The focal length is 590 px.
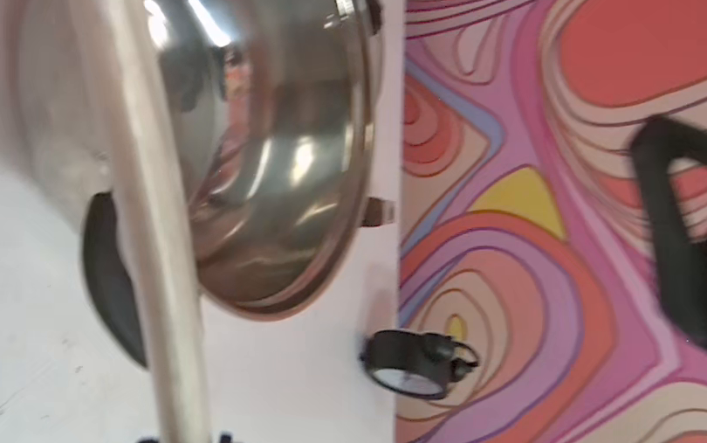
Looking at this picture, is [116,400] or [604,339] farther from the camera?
[604,339]

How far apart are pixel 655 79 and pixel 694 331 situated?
600 millimetres

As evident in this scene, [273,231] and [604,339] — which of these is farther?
[604,339]

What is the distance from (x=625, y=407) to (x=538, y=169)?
26.3 cm

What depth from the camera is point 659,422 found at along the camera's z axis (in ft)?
2.479

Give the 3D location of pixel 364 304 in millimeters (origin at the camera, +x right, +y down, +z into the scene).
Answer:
(4, 86, 715)

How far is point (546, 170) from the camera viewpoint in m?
0.820

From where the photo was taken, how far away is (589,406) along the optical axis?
782 mm

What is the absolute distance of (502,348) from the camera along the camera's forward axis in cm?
82.3

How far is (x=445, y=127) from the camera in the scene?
0.878m

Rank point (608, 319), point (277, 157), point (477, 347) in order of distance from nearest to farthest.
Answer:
point (277, 157) < point (608, 319) < point (477, 347)

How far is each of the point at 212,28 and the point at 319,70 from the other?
8.7cm

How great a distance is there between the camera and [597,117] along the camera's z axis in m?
0.803

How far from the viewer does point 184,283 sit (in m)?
0.072

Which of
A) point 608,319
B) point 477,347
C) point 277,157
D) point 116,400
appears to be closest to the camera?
point 116,400

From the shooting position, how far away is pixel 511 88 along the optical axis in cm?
84.6

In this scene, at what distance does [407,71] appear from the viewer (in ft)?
2.984

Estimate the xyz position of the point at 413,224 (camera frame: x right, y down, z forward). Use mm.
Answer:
(73, 0, 884)

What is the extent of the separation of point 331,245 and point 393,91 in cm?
43.8

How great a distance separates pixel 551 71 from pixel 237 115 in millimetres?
513

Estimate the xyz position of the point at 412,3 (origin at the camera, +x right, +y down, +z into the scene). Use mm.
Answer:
(83, -312, 915)

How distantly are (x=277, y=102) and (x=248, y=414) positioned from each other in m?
0.247

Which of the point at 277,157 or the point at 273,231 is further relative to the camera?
the point at 277,157
